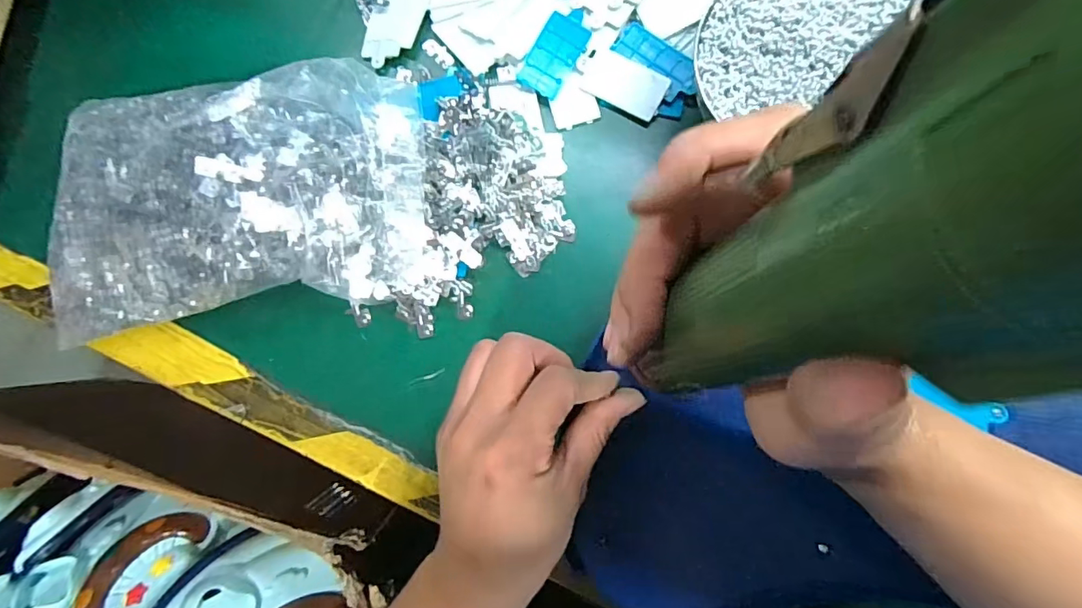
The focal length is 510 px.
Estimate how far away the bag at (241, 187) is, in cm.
35.5
